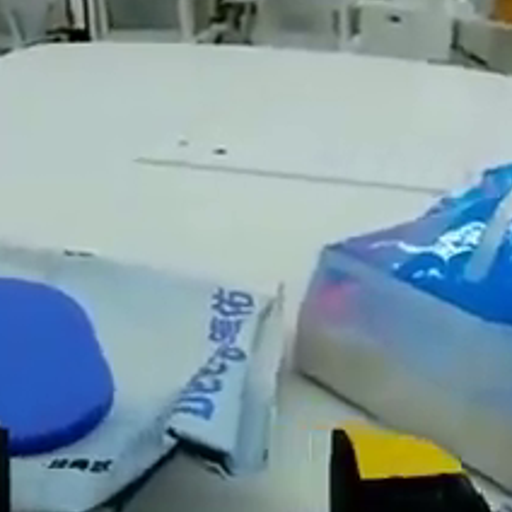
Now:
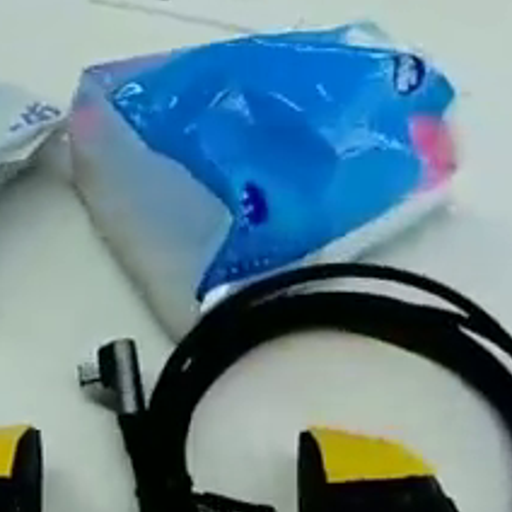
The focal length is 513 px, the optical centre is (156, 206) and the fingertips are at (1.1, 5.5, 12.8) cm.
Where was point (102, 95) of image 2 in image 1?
[379, 272]
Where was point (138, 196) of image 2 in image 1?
[456, 372]
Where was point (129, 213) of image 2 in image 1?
[438, 393]
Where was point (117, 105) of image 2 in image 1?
[410, 281]
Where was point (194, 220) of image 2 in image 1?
out of view
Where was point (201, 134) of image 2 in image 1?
out of view
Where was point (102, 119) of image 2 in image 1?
[377, 298]
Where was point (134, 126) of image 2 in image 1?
[449, 301]
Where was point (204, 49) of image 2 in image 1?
[436, 211]
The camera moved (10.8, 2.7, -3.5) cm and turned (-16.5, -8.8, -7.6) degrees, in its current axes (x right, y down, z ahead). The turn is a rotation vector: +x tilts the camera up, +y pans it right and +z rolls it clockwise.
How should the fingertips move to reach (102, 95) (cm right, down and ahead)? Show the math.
Match in image 1: (379, 272)
Lens distortion: large, but it mostly cancels out here
Without the rotation = (379, 272) rotated by (16.5, 8.8, 7.6) degrees = (477, 160)
Disparity in x = 477 - 102 = 375 px
Pixels from centre = 477 - 156 = 321 px
Depth = (focal length * move right - pixels from centre * move ahead) / disparity = (513 * 10.8 - 321 * (-3.5)) / 375 = (5540.4 - (-1123.5)) / 375 = 6663.9 / 375 = 17.8 cm
Right of the camera = (x - centre x) * depth / focal length = (102 - 156) * 17.8 / 513 = -1.9 cm
Down from the camera = (y - centre y) * depth / focal length = (95 - 206) * 17.8 / 513 = -3.9 cm
Offset = (right, down, depth) - fingertips = (-1.9, -3.9, 17.8) - (1.1, 5.5, 12.8) = (-3.0, -9.4, 5.0) cm
Is that point where the fingertips would close? no
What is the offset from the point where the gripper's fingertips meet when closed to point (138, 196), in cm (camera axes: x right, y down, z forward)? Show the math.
Match in image 1: (456, 372)
Lens distortion: too large to triangulate
Depth by eye: about 15.5 cm
Right of the camera = (x - centre x) * depth / focal length = (138 - 156) * 15.5 / 513 = -0.5 cm
Down from the camera = (y - centre y) * depth / focal length = (196 - 206) * 15.5 / 513 = -0.3 cm
Offset = (right, down, depth) - fingertips = (-0.5, -0.3, 15.5) - (1.1, 5.5, 12.8) = (-1.6, -5.8, 2.7) cm
Is that point where the fingertips would close? no
